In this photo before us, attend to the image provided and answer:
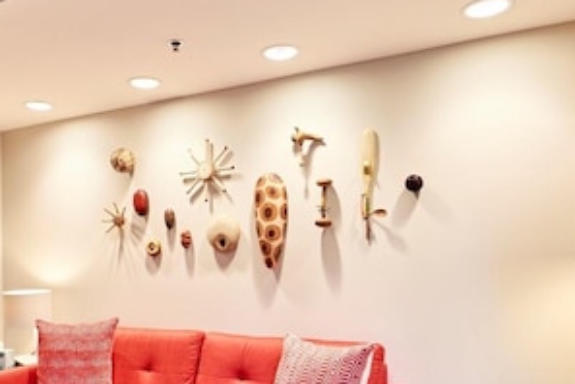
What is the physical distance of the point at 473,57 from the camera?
2846mm

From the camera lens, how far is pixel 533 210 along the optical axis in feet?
8.73

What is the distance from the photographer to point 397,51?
2.94m

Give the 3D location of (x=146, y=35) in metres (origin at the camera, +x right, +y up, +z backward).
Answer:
(-0.65, 0.70, -2.54)

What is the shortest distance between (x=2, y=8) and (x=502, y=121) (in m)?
2.23

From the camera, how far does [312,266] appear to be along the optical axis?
3.02 metres

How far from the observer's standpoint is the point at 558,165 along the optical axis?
104 inches

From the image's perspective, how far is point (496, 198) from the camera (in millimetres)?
2722

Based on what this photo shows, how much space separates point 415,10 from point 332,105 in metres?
0.74

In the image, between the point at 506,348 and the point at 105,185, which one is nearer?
the point at 506,348

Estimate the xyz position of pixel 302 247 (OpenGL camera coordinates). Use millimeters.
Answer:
(69, -312, -3053)

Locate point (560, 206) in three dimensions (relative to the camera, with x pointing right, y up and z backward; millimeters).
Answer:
(1169, -83, -2627)

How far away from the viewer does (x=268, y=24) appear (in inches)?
98.5

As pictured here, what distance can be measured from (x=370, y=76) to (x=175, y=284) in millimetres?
1640

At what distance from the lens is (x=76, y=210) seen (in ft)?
12.3

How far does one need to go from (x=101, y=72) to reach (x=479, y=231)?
208 centimetres

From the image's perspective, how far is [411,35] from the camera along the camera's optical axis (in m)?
2.74

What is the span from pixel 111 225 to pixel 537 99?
2521 millimetres

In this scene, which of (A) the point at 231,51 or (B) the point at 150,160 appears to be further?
(B) the point at 150,160

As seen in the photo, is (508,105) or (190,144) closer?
(508,105)

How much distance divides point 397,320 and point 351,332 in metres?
0.25
